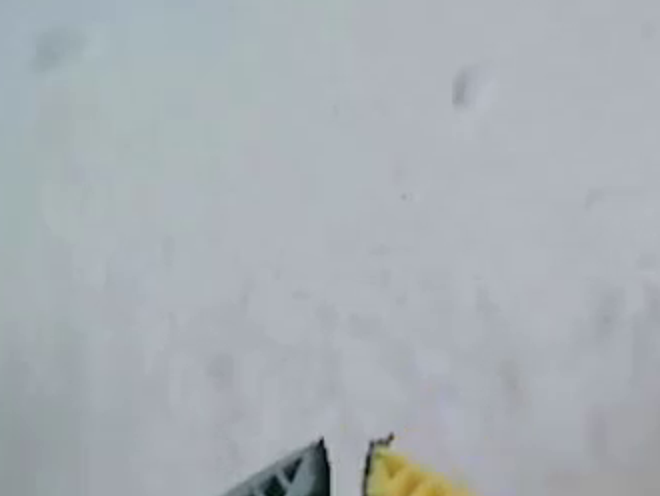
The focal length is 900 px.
[INFO] the spot at pixel 9,75 observed depth (mm): 305
[INFO] the spot at pixel 271,201 depth value (mm): 281
[INFO] line length the spot at pixel 15,221 to the spot at pixel 95,97 (mm): 50
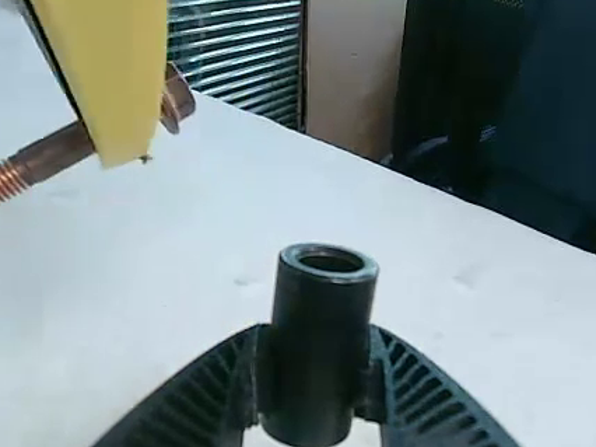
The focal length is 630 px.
[INFO] the spot at pixel 360,233 observed depth (mm): 428
[INFO] the spot at pixel 564,421 depth value (mm): 302
[INFO] line length the spot at pixel 288,86 to the spot at pixel 558,146 (mm): 955
